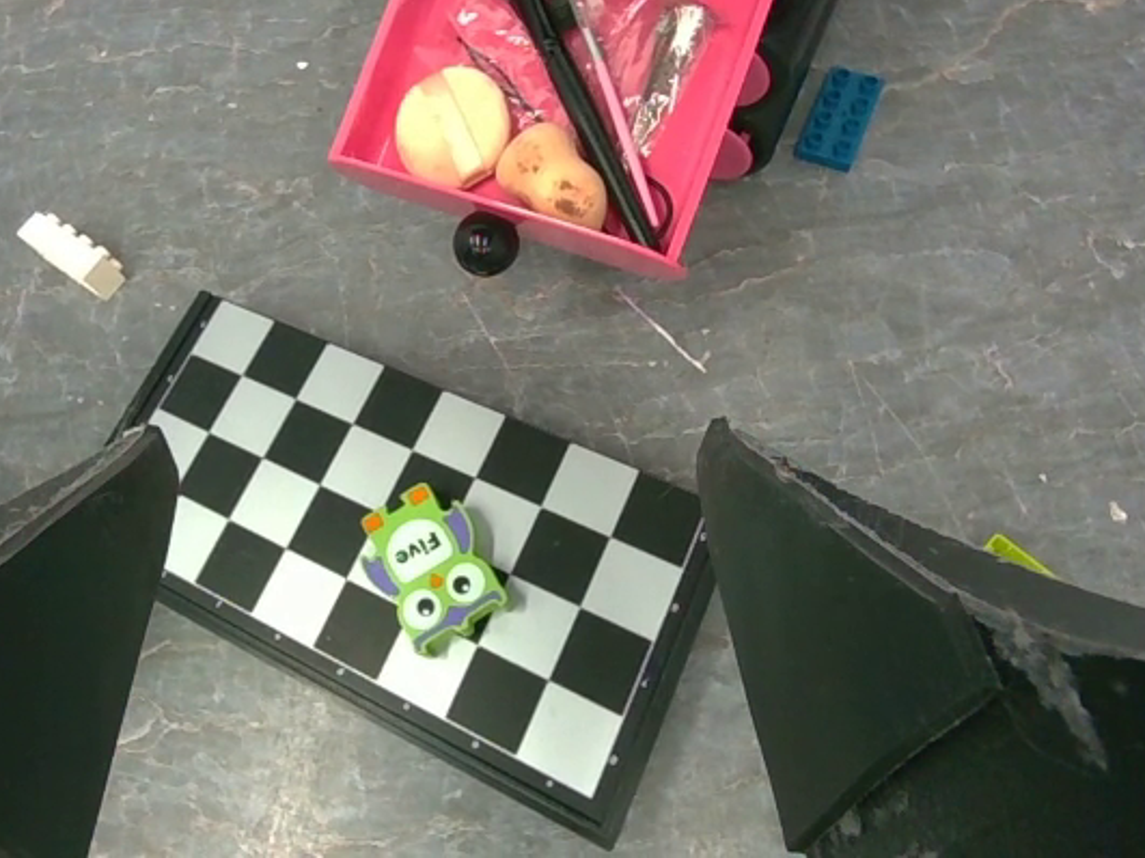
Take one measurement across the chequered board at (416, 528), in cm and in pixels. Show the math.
Real span ≈ 15.0 cm
Opposite edges: (345, 690), (472, 404)
Span in pixels = √((472 - 345)² + (690 - 404)²) = 313 px
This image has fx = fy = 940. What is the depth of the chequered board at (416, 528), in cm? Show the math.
Depth = focal length × real span / span in pixels = 940 × 15.0 / 313 = 45.0 cm
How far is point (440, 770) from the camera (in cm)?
44.4
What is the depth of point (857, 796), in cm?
9.3
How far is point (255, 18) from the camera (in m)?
0.67
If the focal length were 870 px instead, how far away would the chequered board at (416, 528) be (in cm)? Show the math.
Depth = focal length × real span / span in pixels = 870 × 15.0 / 313 = 41.7 cm
